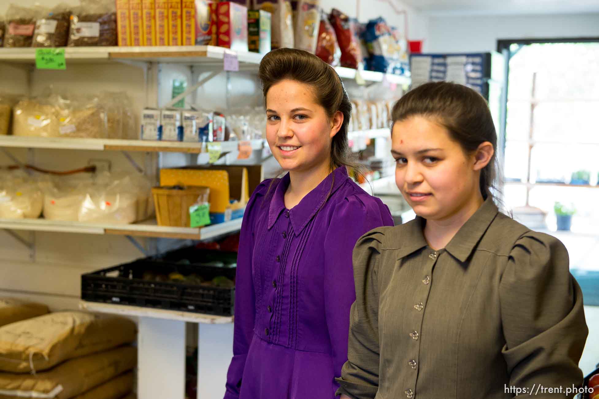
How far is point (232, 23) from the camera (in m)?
2.777
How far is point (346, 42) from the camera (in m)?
4.043
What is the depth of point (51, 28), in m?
2.951
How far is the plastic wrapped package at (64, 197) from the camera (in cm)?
302.7
